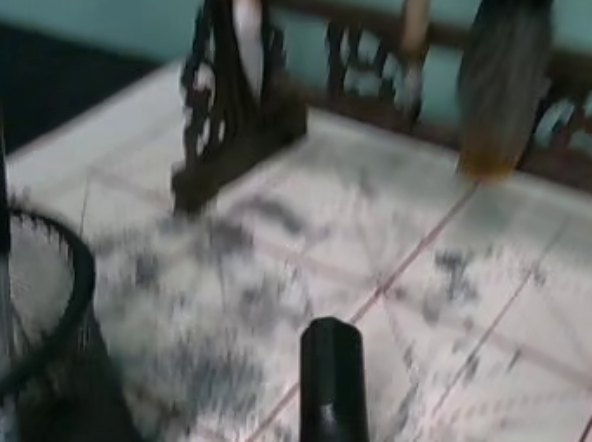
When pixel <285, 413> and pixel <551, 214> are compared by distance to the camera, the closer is pixel <285, 413>.
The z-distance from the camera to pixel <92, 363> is 0.19 m.
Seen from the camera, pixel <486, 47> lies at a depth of 0.24 m.
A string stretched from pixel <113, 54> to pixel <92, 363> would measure 0.40 m.
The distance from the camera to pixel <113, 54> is 0.54 m.
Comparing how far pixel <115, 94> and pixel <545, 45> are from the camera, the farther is pixel <115, 94>.
